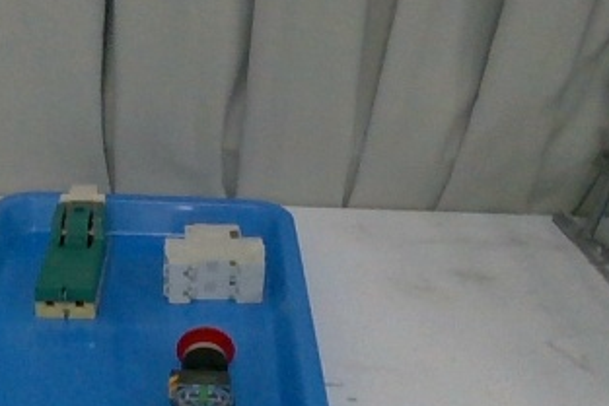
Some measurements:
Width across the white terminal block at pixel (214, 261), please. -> 7.3 cm
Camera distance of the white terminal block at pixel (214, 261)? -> 58.1 cm
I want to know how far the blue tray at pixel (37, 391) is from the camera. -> 50.5 cm
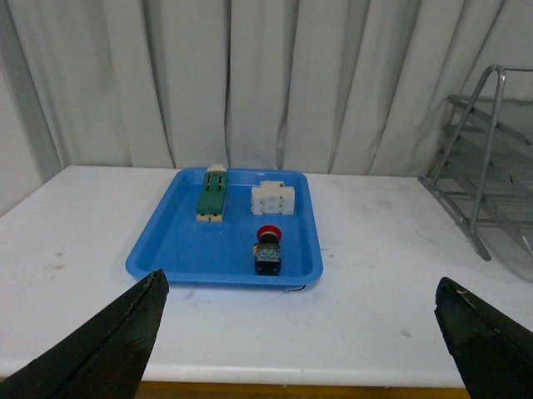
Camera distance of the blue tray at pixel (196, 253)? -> 50.6 cm
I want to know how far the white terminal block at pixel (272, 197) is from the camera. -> 58.2 cm
